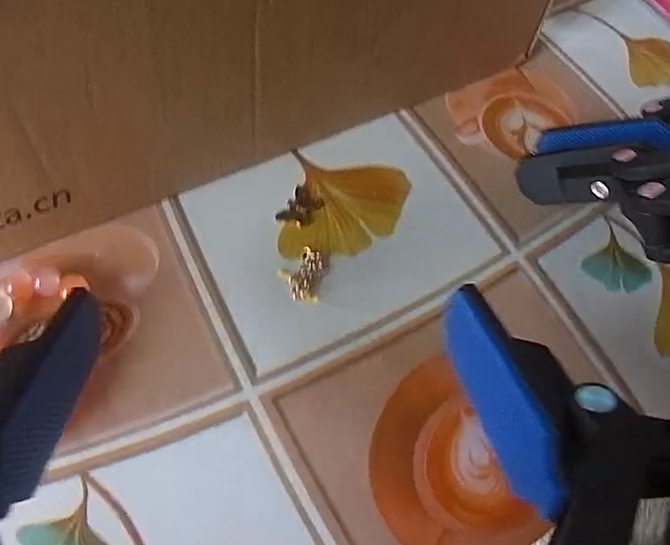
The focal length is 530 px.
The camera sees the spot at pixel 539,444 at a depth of 0.076 meters.
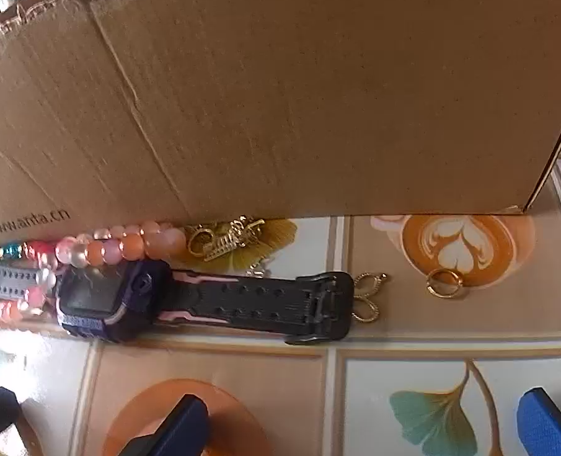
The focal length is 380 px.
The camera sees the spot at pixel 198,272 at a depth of 0.148 meters.
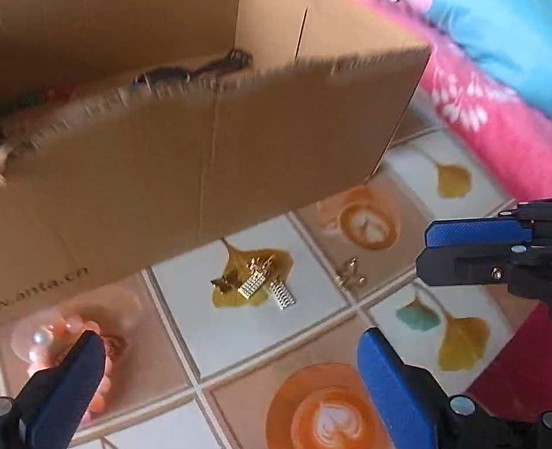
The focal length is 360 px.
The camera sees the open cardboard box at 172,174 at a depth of 0.142 meters.
